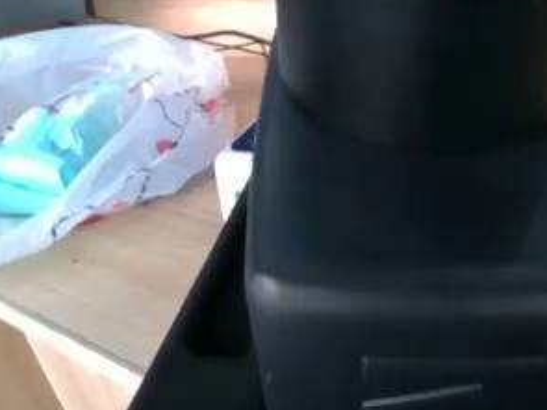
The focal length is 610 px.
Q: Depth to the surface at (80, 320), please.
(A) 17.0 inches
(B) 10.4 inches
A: A
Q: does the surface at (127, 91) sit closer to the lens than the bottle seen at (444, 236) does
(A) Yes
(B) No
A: B
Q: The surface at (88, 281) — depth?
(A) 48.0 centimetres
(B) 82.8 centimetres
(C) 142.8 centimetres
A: A
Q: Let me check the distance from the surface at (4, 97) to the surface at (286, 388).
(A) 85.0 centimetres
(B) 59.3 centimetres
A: B
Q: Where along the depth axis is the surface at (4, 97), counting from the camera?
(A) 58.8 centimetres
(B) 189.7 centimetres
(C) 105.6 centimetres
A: A
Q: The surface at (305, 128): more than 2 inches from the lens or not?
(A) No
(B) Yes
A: B
